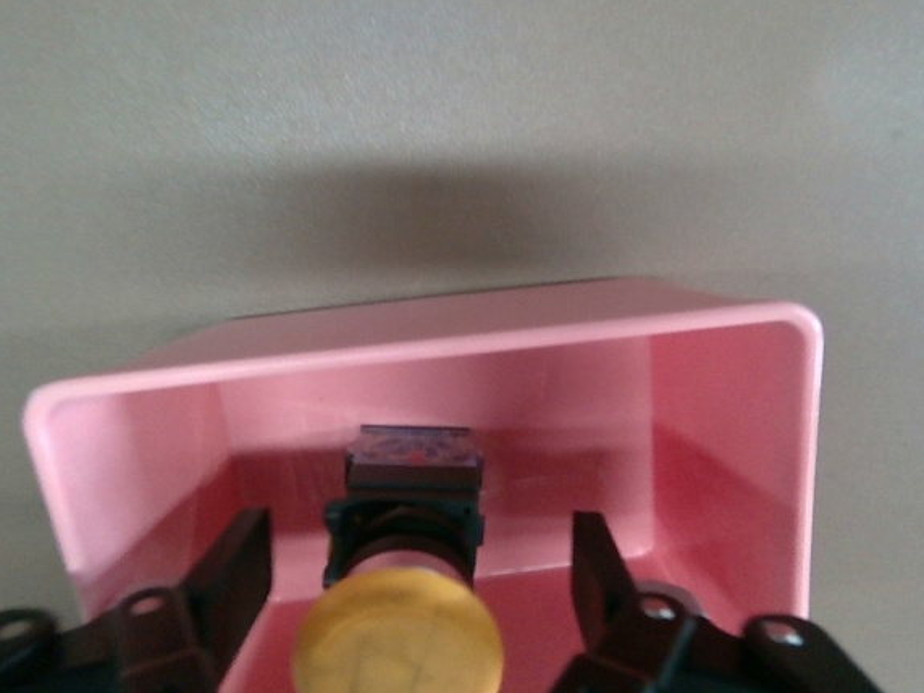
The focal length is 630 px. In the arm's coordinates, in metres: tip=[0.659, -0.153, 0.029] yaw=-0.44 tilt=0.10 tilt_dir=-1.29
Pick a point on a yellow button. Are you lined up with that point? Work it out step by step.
Yellow button: at (399, 640)
Going straight down, the gripper lands at: (425, 482)
Gap right in the picture ≈ -0.005 m
Gap up in the picture ≈ 0.013 m (measured parallel to the ground, though from here the point appears below the landing spot)
Picture right, in the arm's axes = (cos(yaw), sin(yaw)) = (cos(-0.44), sin(-0.44)) = (0.905, -0.426)
Picture up, in the arm's axes = (-sin(yaw), cos(yaw)) = (0.426, 0.905)
Move = gap right × picture right + gap up × picture up = -0.005 × (0.905, -0.426) + 0.013 × (0.426, 0.905) = (0.001, 0.014) m
New position = tip + move = (0.659, -0.153) + (0.001, 0.014) = (0.660, -0.139) m
Length of the move = √(0.001² + 0.014²) = 0.014 m
Lined up (within 0.02 m)? 0.014 < 0.02, so yes
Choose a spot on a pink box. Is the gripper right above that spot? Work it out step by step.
Pink box: at (722, 435)
Going straight down, the gripper lands at: (425, 482)
Gap right in the picture ≈ 0.076 m
Gap up in the picture ≈ 0.027 m
Picture right, in the arm's axes = (cos(yaw), sin(yaw)) = (cos(-0.44), sin(-0.44)) = (0.905, -0.426)
Picture up, in the arm's axes = (-sin(yaw), cos(yaw)) = (0.426, 0.905)
Move = gap right × picture right + gap up × picture up = 0.076 × (0.905, -0.426) + 0.027 × (0.426, 0.905) = (0.080, -0.008) m
New position = tip + move = (0.659, -0.153) + (0.080, -0.008) = (0.739, -0.161) m
Length of the move = √(0.080² + (-0.008)²) = 0.080 m
Lined up (within 0.02 m)? 0.080 ≥ 0.02, so no
